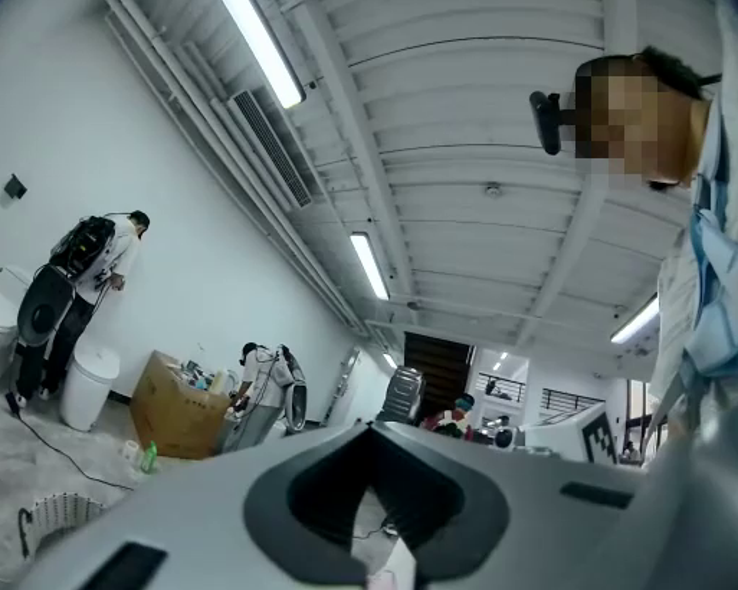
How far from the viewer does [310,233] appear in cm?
296.7

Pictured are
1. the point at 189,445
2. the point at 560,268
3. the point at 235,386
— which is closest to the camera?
the point at 189,445

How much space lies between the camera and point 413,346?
4.161 metres

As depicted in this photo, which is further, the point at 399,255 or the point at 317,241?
the point at 317,241

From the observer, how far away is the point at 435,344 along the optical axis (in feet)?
12.899

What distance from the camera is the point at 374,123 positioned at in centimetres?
147.5

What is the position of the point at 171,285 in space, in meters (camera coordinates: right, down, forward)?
(-1.940, -0.139, 1.706)

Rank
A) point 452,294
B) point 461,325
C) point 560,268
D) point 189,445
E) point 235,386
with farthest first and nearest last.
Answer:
point 461,325 > point 452,294 > point 235,386 > point 560,268 > point 189,445

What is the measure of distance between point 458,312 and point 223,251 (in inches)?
129.12

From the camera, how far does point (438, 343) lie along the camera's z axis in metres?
3.908

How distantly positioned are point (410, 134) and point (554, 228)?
4.638 ft

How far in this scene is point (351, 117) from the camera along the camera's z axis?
131.6 cm

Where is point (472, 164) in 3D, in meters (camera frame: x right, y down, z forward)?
(0.784, -1.005, 1.469)

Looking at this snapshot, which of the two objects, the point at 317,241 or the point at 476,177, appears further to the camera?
the point at 317,241

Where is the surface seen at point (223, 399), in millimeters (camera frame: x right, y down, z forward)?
(-1279, 893, 1550)

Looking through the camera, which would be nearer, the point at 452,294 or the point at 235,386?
the point at 235,386

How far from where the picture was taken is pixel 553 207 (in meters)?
1.415

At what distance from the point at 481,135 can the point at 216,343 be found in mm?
3195

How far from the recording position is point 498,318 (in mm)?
2904

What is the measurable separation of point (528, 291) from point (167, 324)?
3.948 meters

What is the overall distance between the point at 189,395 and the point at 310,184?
2.298m

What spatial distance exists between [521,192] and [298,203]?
2066 millimetres

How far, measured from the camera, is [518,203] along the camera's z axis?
1.545 m
